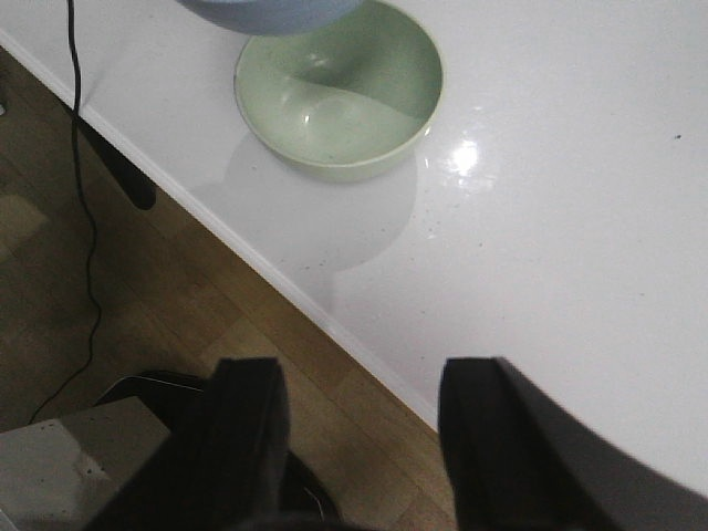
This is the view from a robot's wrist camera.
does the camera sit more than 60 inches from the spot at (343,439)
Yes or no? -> no
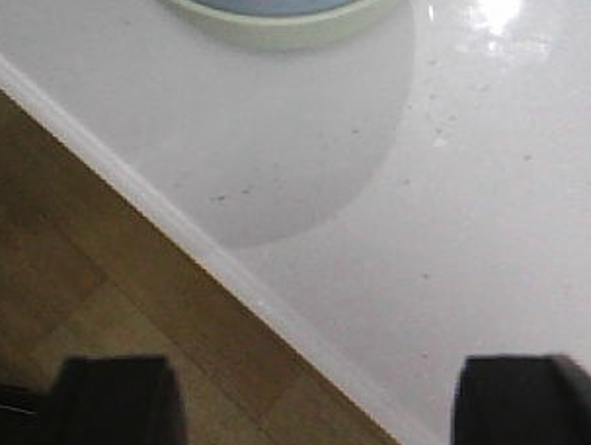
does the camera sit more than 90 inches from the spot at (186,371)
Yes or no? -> no
